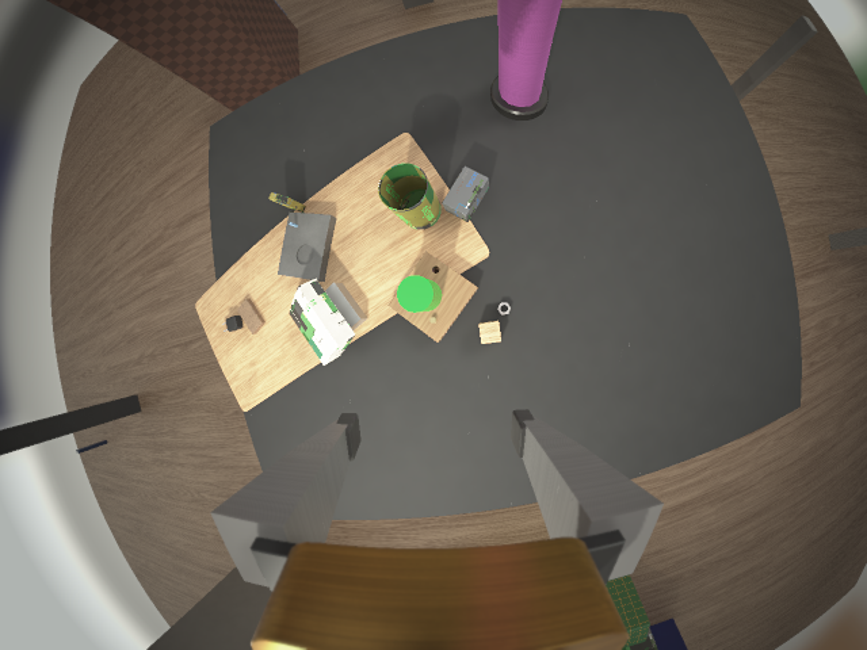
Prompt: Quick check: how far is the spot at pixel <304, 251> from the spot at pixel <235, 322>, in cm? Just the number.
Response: 18

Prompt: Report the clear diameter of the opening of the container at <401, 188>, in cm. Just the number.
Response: 6

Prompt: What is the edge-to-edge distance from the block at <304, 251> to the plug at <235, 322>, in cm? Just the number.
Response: 12

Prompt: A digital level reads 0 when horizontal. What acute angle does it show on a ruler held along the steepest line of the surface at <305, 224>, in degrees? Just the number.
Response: 0

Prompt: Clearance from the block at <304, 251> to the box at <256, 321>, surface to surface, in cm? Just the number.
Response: 8

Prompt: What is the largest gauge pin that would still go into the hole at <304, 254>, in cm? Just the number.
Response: 3

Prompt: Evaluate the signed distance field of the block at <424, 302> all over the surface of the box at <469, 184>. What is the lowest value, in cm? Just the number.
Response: 7

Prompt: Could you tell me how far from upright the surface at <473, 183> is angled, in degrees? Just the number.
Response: 89

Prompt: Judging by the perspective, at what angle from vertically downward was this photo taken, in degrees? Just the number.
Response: 10

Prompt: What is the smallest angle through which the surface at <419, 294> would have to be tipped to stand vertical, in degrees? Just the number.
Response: 90

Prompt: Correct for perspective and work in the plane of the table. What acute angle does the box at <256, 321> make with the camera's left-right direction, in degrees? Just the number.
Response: 50

